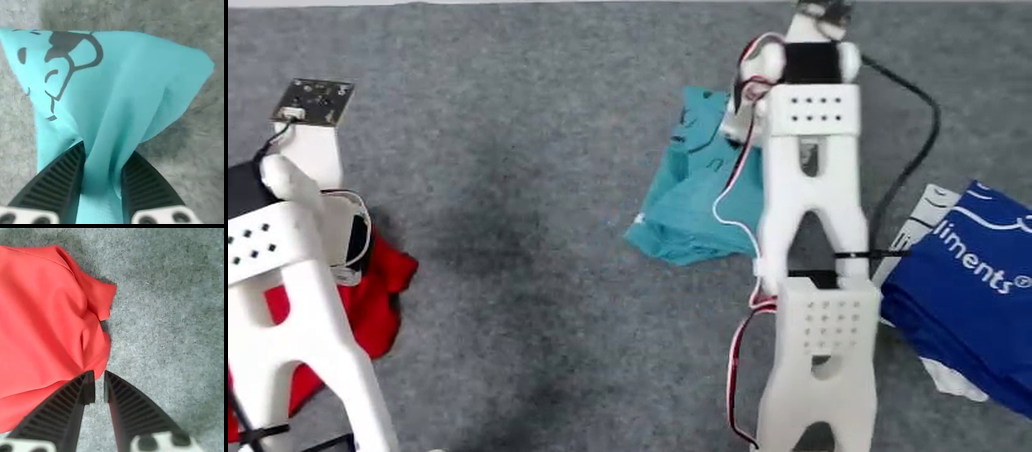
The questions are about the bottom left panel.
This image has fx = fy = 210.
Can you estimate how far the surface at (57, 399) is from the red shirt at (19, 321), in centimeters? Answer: 9 centimeters
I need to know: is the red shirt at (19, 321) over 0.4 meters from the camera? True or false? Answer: false
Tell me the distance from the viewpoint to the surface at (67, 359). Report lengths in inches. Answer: 7 inches
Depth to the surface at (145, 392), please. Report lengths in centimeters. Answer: 24 centimeters
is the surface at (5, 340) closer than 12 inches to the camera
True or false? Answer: true
